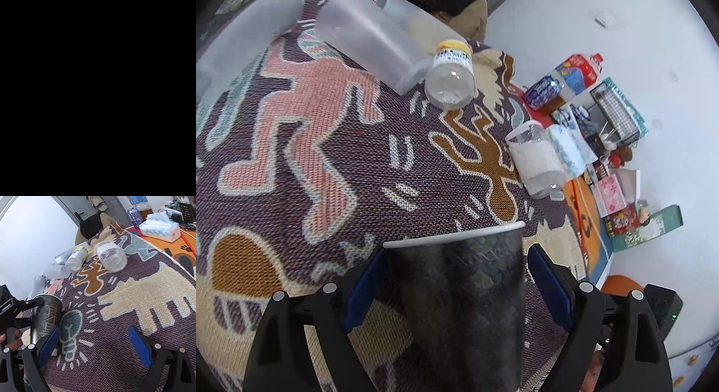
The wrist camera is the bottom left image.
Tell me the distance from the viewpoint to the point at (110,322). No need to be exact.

Estimated at 7 inches.

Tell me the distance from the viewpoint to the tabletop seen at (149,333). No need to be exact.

Estimated at 5 inches.

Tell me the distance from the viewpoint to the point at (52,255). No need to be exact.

Estimated at 66 inches.

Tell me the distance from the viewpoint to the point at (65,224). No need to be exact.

Estimated at 52 inches.

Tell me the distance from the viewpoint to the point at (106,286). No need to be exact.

Estimated at 9 inches.

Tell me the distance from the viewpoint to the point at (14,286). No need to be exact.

Estimated at 78 inches.

